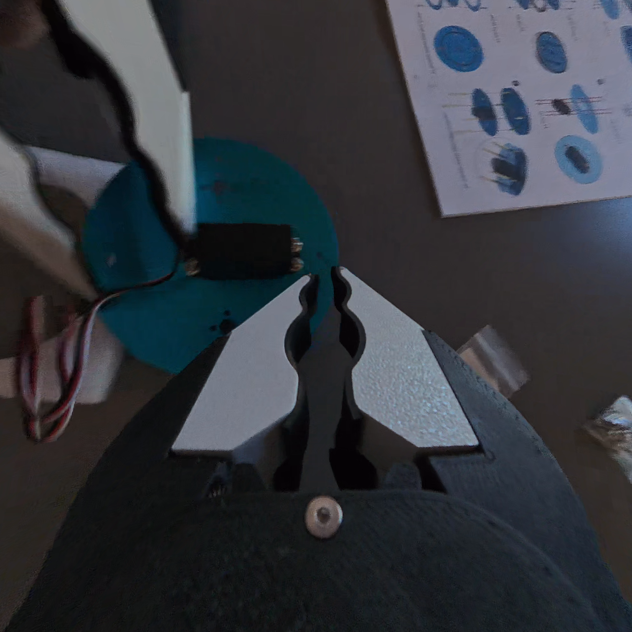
[request] Need depth of point [520, 153] from the camera. Report lengths in centimetres.
[reply] 20.9
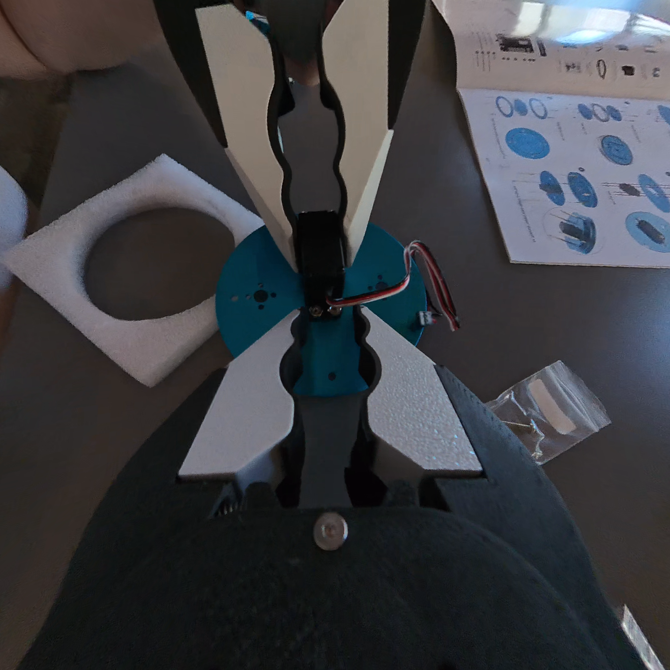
[request] Need depth of point [324, 448] from the camera. Report lengths in centimetres.
[reply] 14.3
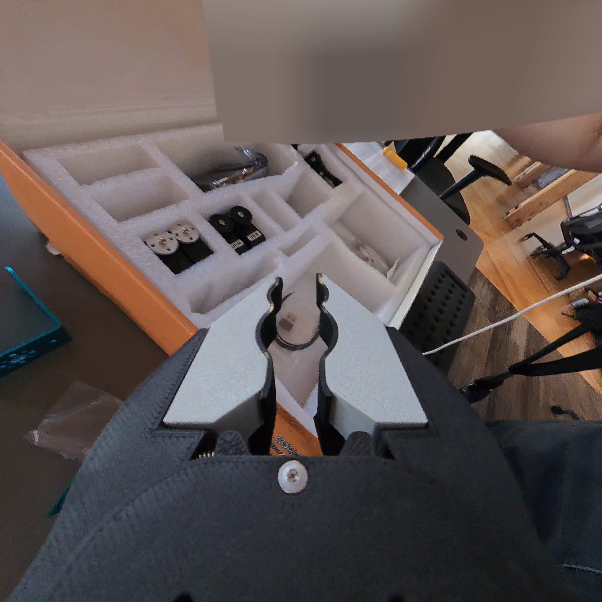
[request] Need depth of point [530, 393] from the camera. Report lengths in centimetres.
[reply] 170.1
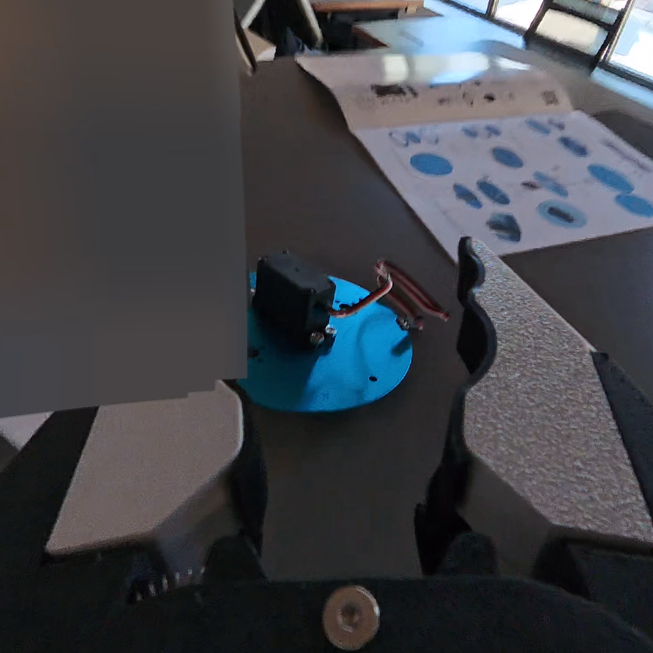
[request] Need depth of point [339, 564] from the camera. Report lengths in centimetres.
[reply] 19.4
